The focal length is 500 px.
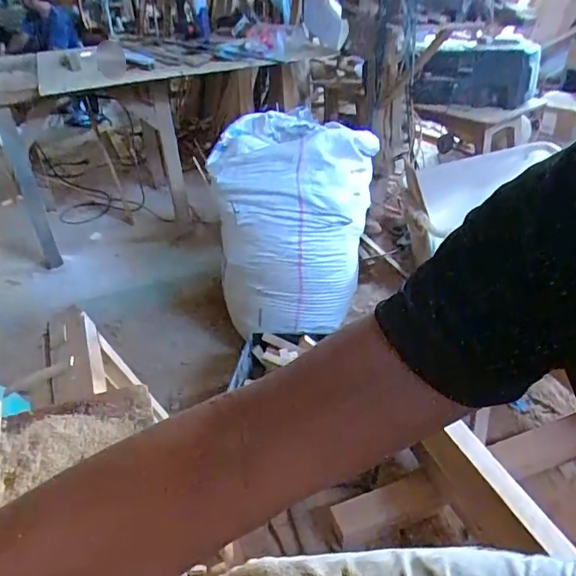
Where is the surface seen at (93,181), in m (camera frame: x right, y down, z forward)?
(-0.983, -0.538, 2.503)

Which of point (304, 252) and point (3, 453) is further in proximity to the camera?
point (304, 252)

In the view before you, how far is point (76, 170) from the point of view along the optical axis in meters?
2.557

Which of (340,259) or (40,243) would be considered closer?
(340,259)

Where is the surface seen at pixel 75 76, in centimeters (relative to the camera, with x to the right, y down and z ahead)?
(-86.6, -86.3, 202.9)

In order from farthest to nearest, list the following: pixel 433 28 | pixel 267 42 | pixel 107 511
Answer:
pixel 267 42 > pixel 433 28 > pixel 107 511

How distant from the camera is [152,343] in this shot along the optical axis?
184.1 cm

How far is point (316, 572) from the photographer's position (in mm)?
554

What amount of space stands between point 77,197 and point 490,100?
188.2 cm

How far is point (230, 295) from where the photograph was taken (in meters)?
1.508

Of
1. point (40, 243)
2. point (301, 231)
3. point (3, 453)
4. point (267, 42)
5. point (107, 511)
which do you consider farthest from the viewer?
point (40, 243)

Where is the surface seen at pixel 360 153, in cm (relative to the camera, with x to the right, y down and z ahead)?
(20.0, -37.2, 136.9)

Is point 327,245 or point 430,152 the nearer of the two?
point 327,245

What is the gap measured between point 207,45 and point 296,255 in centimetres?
86.9

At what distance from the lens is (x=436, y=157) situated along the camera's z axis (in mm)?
2695

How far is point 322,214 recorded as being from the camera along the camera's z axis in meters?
1.343

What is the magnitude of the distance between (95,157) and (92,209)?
0.345 m

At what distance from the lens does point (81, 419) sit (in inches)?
17.65

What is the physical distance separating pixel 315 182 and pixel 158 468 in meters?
1.086

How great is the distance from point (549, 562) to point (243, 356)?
944 mm

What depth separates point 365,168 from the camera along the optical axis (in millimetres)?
1390

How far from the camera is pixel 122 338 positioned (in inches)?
70.71

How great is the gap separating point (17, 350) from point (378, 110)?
1.558 m
